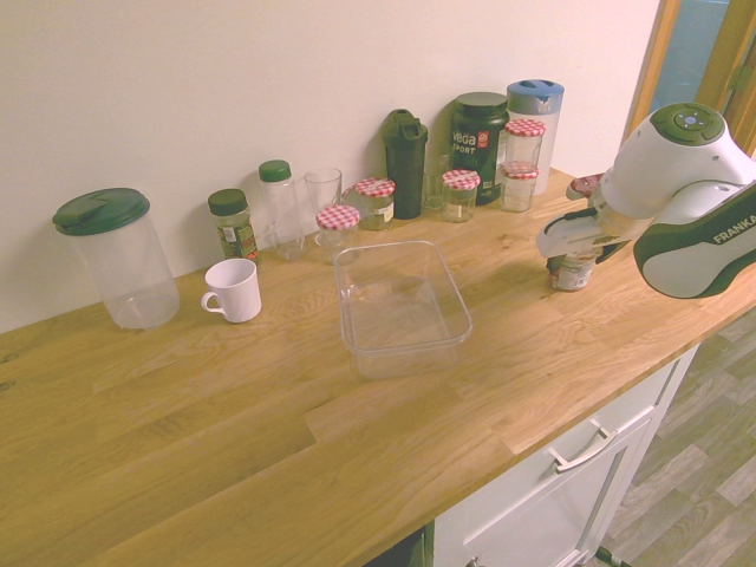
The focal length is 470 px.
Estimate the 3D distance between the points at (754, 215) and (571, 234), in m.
0.25
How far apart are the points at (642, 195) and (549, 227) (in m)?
0.12
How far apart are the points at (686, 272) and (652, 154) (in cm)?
13.5
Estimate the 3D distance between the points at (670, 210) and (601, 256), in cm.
28.5
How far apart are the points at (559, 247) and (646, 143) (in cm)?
20.1
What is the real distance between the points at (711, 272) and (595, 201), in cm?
19.2
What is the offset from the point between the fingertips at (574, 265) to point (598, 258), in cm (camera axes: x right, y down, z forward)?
3.9, -1.2, -0.4
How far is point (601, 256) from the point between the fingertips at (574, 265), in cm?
4.5
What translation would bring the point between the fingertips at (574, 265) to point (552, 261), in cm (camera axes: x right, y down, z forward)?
-5.3, -0.4, -3.6
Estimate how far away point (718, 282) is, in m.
0.48
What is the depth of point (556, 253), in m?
0.70
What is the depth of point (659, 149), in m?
0.51
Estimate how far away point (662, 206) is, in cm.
58.0
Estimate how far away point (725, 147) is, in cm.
49.2
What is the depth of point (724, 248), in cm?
45.0
